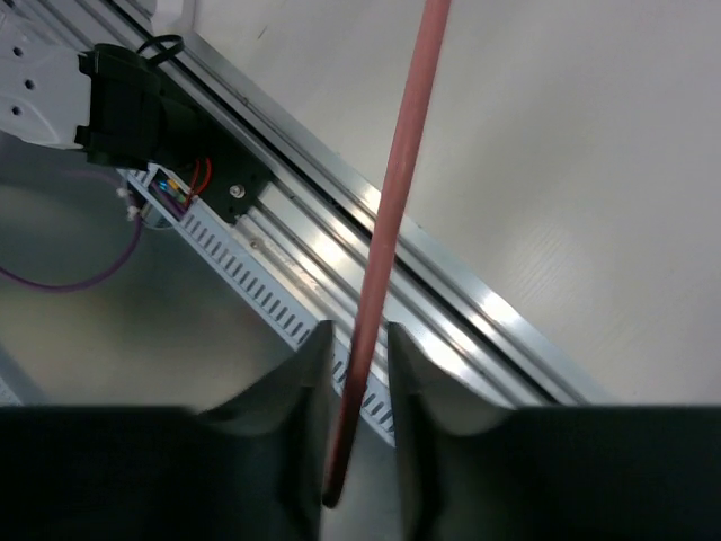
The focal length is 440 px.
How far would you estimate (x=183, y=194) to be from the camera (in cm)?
46.5

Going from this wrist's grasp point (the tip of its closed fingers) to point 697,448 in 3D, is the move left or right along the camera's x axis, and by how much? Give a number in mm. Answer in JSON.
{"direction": "right", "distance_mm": 26}

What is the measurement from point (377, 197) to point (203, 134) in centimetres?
18.7

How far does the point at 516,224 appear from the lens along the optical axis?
1.213 feet

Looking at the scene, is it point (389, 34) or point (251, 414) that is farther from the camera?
point (389, 34)

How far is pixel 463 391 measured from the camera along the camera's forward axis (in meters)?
0.090

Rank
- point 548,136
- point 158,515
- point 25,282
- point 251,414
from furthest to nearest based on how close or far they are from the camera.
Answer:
point 25,282, point 548,136, point 251,414, point 158,515

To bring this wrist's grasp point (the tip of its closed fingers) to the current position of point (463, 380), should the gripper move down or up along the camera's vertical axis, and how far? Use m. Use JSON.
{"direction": "down", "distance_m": 0.074}

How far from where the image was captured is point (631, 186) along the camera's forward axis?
1.121 ft

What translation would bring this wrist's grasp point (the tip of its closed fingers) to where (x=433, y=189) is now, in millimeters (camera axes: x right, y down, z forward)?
(62, -94, 239)

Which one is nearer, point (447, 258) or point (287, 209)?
point (447, 258)

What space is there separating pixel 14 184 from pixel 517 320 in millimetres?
609

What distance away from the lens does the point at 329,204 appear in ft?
1.377

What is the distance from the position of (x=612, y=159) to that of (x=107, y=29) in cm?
53.1

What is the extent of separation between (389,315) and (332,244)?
86 millimetres

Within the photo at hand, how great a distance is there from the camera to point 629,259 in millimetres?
347

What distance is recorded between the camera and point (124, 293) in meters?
0.501

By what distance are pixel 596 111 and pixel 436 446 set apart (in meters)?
0.368

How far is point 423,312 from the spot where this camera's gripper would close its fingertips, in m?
0.257

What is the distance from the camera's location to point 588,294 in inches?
14.09

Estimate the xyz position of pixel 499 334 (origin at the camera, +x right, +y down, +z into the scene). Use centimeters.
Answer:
(11.7, 5.1, 38.3)

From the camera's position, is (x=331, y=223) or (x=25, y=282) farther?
(x=25, y=282)

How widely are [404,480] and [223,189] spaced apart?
39.3 cm

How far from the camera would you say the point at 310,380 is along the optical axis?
3.81 inches

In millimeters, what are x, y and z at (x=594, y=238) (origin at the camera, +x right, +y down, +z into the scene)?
(184, -30, 353)

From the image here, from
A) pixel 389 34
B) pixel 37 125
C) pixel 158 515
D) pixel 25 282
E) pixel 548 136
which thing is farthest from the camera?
pixel 25 282

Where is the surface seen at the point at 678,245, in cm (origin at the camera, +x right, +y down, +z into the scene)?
(24.1, -2.3, 33.6)
